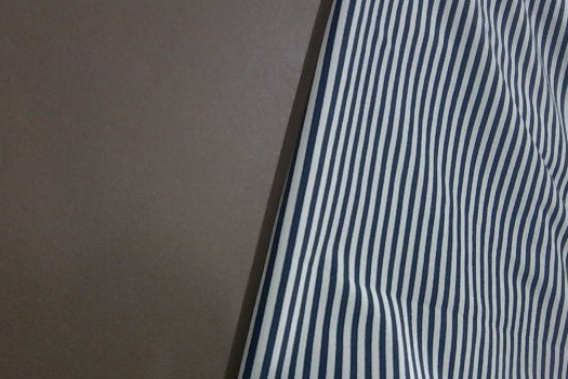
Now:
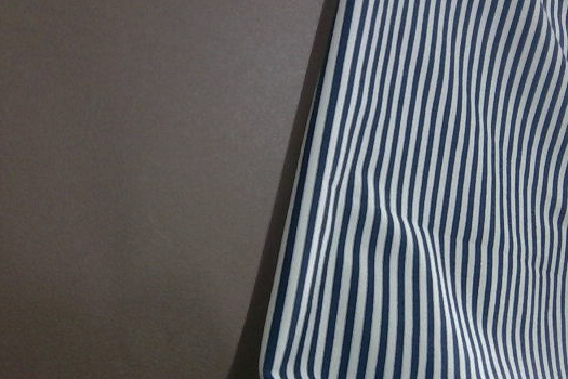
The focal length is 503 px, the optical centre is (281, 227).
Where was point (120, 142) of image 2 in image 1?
[103, 229]
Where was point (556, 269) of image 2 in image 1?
[520, 329]
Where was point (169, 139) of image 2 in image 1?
[149, 223]
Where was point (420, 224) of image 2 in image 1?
[388, 293]
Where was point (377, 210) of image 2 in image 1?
[346, 283]
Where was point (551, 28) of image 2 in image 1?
[513, 100]
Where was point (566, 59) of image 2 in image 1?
[529, 127]
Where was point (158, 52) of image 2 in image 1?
[141, 141]
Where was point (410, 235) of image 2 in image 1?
[378, 304]
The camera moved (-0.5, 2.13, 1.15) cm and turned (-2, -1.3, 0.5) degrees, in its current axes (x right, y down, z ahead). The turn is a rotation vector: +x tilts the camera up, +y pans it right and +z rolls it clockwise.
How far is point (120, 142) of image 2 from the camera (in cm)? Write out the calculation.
Same point in image 1: (103, 229)
Lens distortion: small
Corrected for the turn = (103, 229) rotated by (2, 1.3, -0.5) degrees = (116, 213)
Parallax in y = 213 - 142 = 71 px
Pixels from centre = 213 - 227 = -14 px
Depth = (focal length * move down - pixels from centre * move ahead) / parallax = (503 * 2.13 - (-14) * 1.15) / 71 = (1071.39 - (-16.1)) / 71 = 1087.49 / 71 = 15.3 cm
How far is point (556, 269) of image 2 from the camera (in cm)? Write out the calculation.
Same point in image 1: (520, 329)
Lens distortion: small
Corrected for the turn = (520, 329) rotated by (2, 1.3, -0.5) degrees = (533, 310)
Parallax in y = 310 - 269 = 41 px
Pixels from centre = 310 - 227 = 83 px
Depth = (focal length * move down - pixels from centre * move ahead) / parallax = (503 * 2.13 - 83 * 1.15) / 41 = (1071.39 - 95.45) / 41 = 975.94 / 41 = 23.8 cm
